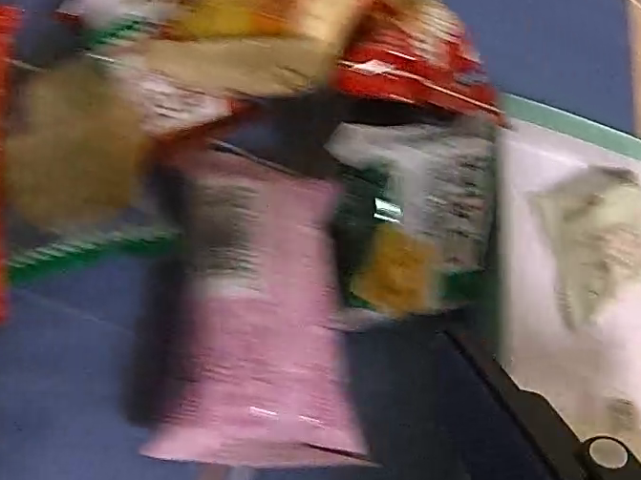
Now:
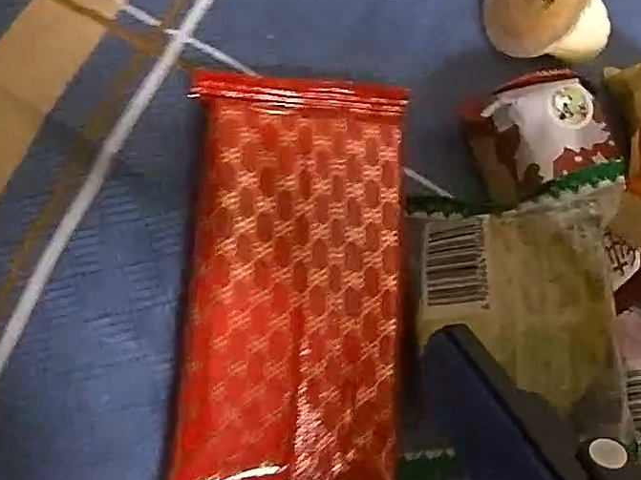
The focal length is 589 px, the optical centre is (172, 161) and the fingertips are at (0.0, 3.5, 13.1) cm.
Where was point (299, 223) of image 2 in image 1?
out of view
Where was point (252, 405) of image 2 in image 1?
out of view
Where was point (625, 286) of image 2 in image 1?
[208, 125]
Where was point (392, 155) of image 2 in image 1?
out of view
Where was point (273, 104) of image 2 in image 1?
out of view
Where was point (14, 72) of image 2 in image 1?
out of view
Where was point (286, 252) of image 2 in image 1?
out of view
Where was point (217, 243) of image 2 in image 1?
out of view
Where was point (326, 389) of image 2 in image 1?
out of view
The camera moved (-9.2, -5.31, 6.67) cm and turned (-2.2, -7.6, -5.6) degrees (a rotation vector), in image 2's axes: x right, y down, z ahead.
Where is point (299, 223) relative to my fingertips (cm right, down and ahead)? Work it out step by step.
In image 1: out of view, so can't triangulate
Estimated depth ≈ 14.1 cm
Right of the camera = (x − centre x) × depth / focal length = (299 − 172) × 14.1 / 589 = 3.0 cm
Down from the camera = (y − centre y) × depth / focal length = (223 − 161) × 14.1 / 589 = 1.5 cm
Offset = (right, down, depth) − fingertips = (3.0, 1.5, 14.1) − (0.0, 3.5, 13.1) = (3.0, -2.0, 1.0) cm
Between the fingers? maybe
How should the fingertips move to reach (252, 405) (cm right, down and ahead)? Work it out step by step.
In image 1: out of view, so can't triangulate
Estimated depth ≈ 12.7 cm
Right of the camera ≈ 1.8 cm
Down from the camera ≈ 5.6 cm
Offset = (right, down, depth) − fingertips = (1.8, 5.6, 12.7) − (0.0, 3.5, 13.1) = (1.8, 2.1, -0.4) cm
Between the fingers? no
